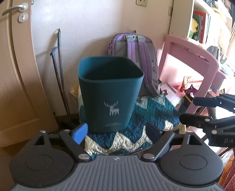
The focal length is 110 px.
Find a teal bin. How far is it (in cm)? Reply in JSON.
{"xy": [111, 94], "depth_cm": 33.5}
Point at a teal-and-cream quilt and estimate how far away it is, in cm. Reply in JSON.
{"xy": [132, 135], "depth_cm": 50.2}
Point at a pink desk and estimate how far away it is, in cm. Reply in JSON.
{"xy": [191, 58], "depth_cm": 58.0}
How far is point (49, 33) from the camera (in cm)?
48.8
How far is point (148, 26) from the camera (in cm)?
65.8
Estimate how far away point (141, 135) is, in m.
0.508
